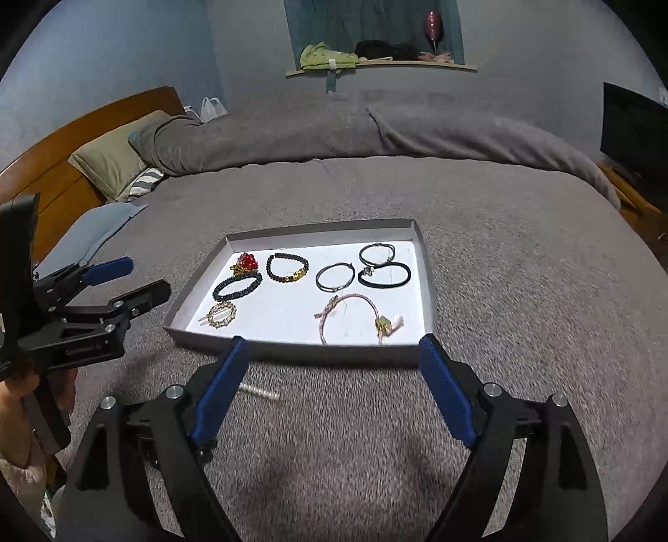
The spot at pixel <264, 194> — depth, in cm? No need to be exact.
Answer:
Approximately 56 cm.
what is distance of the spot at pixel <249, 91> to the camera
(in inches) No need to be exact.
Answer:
Approximately 72 in.
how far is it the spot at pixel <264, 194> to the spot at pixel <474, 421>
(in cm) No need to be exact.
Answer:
Approximately 58 cm.
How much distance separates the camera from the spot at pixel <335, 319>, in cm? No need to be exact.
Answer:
Approximately 26 cm.
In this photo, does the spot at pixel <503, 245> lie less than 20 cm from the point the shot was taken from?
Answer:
Nope.
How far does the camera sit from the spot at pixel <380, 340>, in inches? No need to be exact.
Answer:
Approximately 9 in.
